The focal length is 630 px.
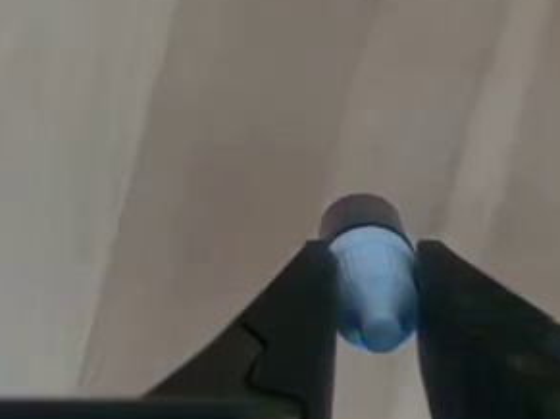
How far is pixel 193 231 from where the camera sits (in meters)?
0.16

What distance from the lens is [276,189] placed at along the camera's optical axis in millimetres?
159

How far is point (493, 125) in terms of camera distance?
15.9 cm

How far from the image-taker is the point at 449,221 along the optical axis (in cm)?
16.1

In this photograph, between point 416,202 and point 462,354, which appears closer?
point 462,354

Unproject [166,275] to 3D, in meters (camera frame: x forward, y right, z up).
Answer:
(0.160, -0.028, -0.016)

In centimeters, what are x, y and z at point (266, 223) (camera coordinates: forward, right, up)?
(15.9, -0.3, -0.3)

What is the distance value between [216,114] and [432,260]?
0.08m

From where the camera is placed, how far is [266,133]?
0.16 meters

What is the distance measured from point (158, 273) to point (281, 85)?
57 mm

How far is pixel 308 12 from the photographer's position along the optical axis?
15.5cm

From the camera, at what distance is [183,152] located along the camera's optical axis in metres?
0.16

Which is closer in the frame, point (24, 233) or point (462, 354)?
point (462, 354)

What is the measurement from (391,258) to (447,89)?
75 millimetres

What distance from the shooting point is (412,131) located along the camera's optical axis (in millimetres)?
158

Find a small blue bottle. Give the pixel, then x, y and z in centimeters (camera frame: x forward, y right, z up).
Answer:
[368,289], at (9.6, 1.4, -1.2)

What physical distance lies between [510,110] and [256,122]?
0.216 feet
